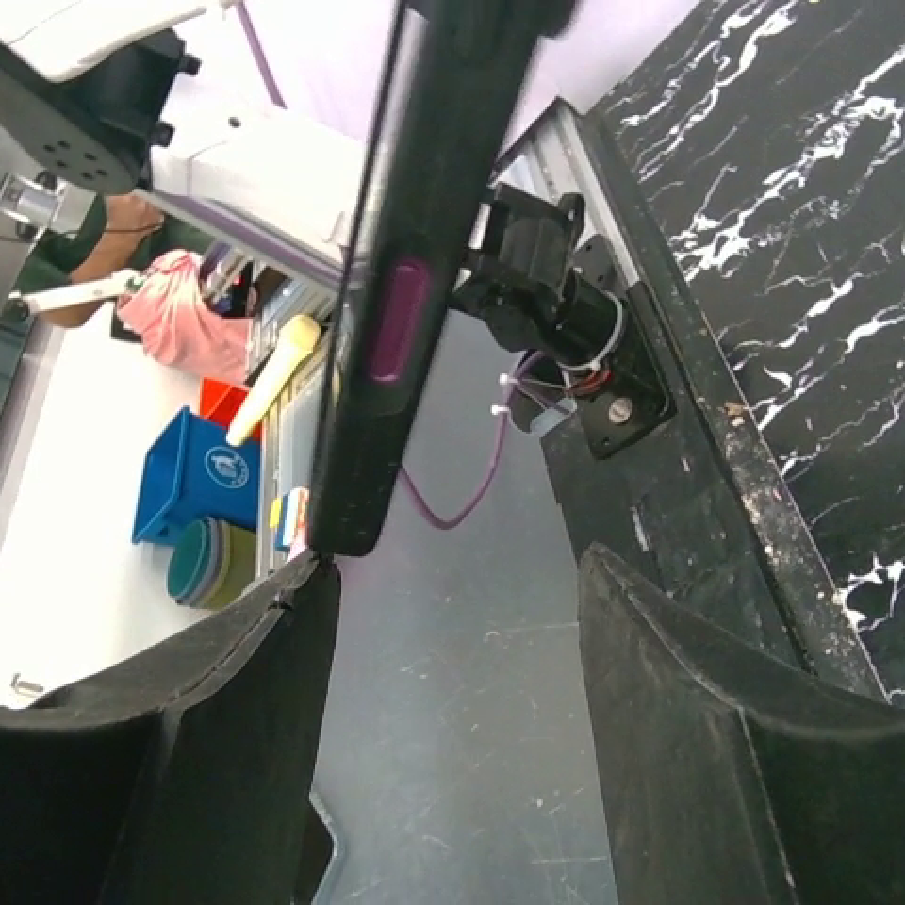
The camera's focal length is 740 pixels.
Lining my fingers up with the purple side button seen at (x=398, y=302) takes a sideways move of 0.7 cm to the left.
